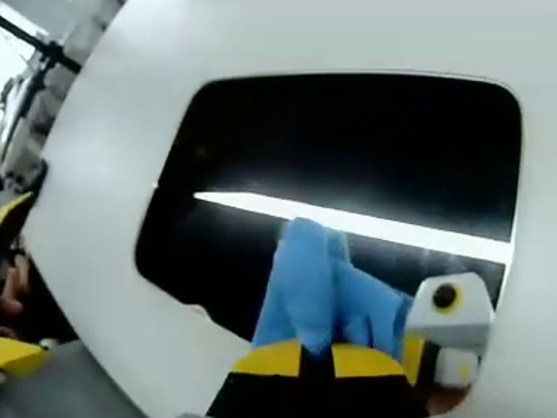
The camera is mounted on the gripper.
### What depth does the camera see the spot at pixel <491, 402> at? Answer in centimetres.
About 8.8 cm.

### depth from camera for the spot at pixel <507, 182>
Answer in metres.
About 0.106 m.

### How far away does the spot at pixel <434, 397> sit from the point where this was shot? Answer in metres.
About 0.095 m.

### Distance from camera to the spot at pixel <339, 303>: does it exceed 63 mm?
Yes.

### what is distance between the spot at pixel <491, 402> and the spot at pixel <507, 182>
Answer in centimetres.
About 9.8 cm.

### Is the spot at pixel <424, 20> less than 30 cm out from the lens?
Yes.

